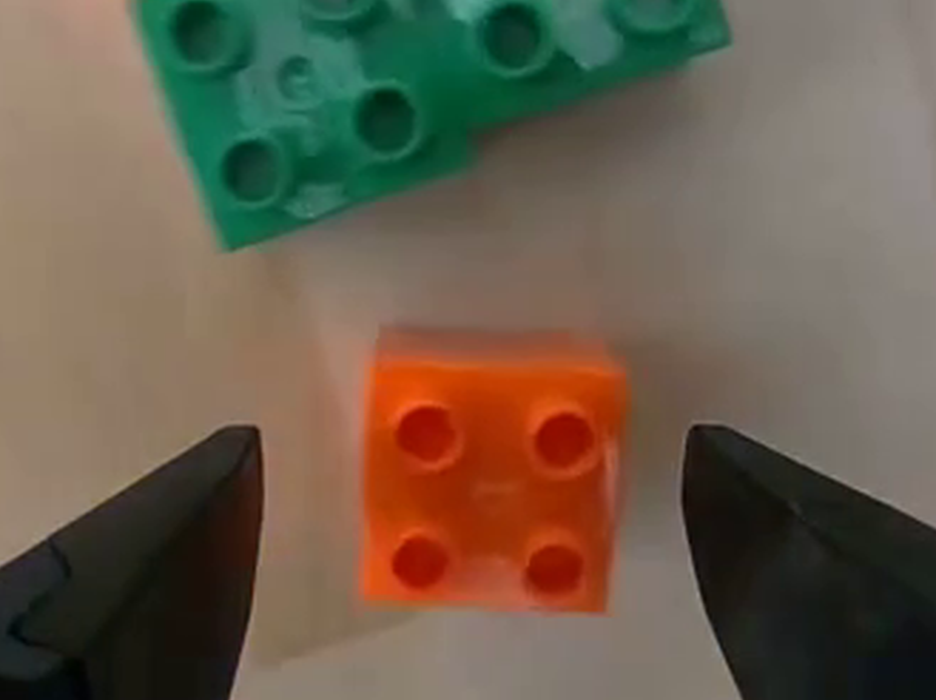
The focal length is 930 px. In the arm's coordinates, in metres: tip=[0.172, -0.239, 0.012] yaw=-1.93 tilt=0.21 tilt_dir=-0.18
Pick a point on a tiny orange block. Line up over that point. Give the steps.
Tiny orange block: at (496, 470)
Spot straight below the gripper: (482, 468)
Gap right in the picture ≈ 0.001 m
Gap up in the picture ≈ -0.001 m
Picture right, in the arm's axes = (cos(yaw), sin(yaw)) = (cos(-1.93), sin(-1.93)) = (-0.352, -0.936)
Picture up, in the arm's axes = (-sin(yaw), cos(yaw)) = (0.936, -0.352)
Move = gap right × picture right + gap up × picture up = 0.001 × (-0.352, -0.936) + (-0.001) × (0.936, -0.352) = (-0.001, -0.001) m
Target = tip + move = (0.172, -0.239) + (-0.001, -0.001) = (0.171, -0.240) m
Length of the move = √((-0.001)² + (-0.001)²) = 0.001 m
Lined up already (within 0.02 m)? 0.001 < 0.02, so yes
